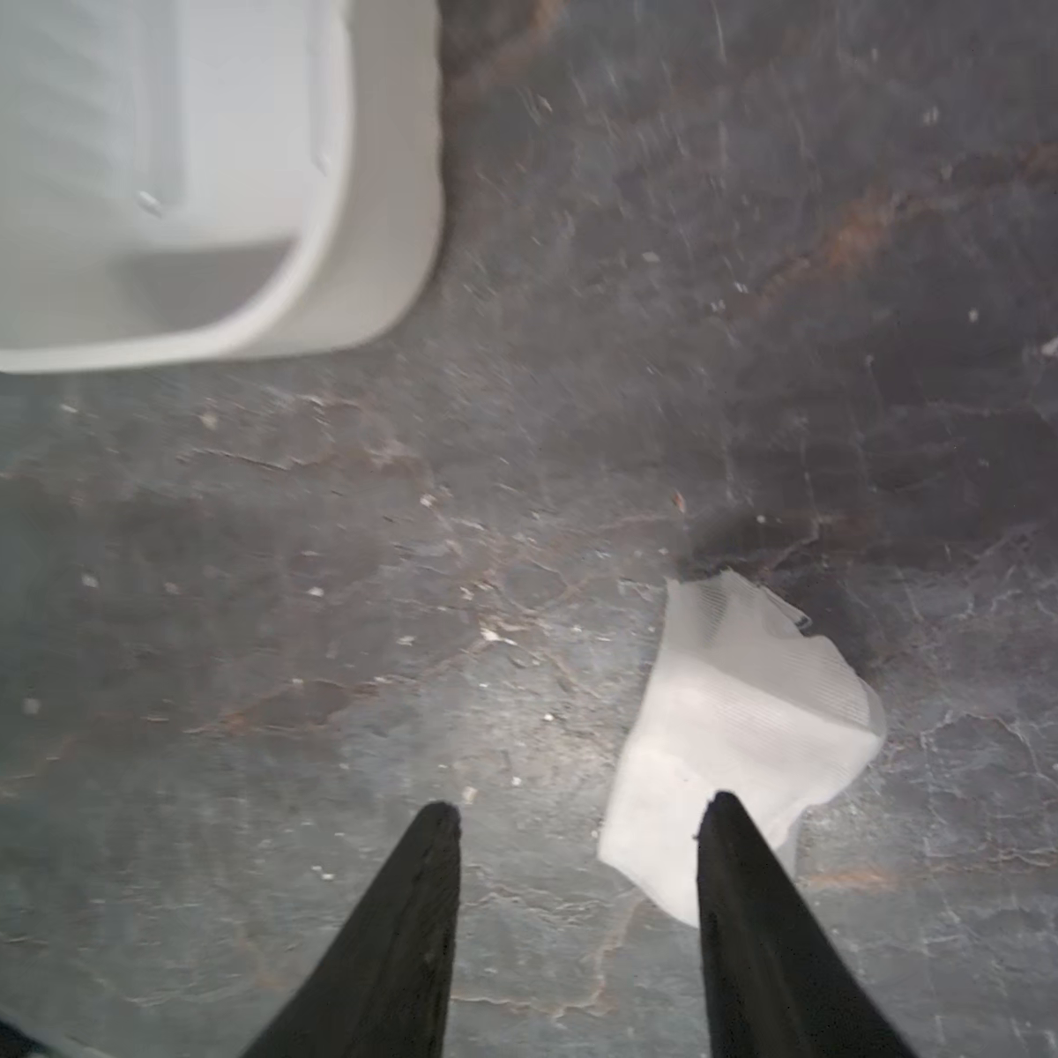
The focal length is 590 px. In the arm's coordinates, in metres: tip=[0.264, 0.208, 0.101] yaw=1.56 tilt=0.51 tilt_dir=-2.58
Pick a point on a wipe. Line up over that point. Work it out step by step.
Wipe: at (738, 732)
Where the gripper would land: (640, 718)
Error right in the image ~ 0.024 m
Error up in the image ~ 0.000 m
Image right, in the arm's axes = (cos(yaw), sin(yaw)) = (cos(1.56), sin(1.56)) = (0.011, 1.000)
Image up, in the arm's axes = (-sin(yaw), cos(yaw)) = (-1.000, 0.011)
Move = error right * image right + error up * image up = 0.024 * (0.011, 1.000) + 0.000 * (-1.000, 0.011) = (0.000, 0.024) m
New position = tip + move = (0.264, 0.208) + (0.000, 0.024) = (0.264, 0.232) m
Distance to move = sqrt(0.000**2 + 0.024**2) = 0.024 m
Lined up before moving (within 0.02 m)? 0.024 >= 0.02, so no
